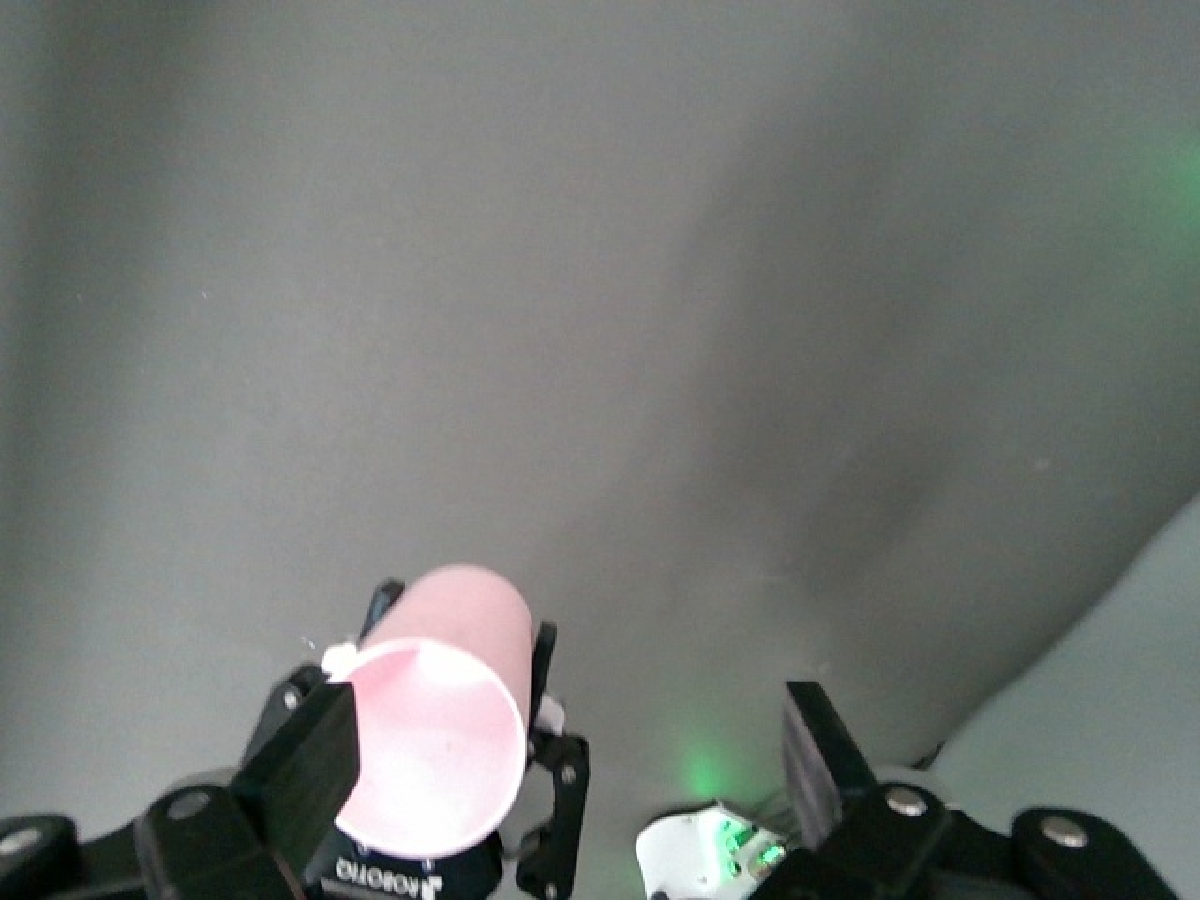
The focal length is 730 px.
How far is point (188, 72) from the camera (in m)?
0.540
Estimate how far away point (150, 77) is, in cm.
54.1
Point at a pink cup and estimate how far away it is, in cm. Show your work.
Position in the image: (439, 675)
Edge pixels: (433, 572), (433, 857)
Apparent size = 857 - 572 = 285 px
True size ≈ 10.7 cm
Distance from the camera = focal length · true size / apparent size = 730 · 10.7 / 285 = 27.4 cm
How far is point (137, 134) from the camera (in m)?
0.560
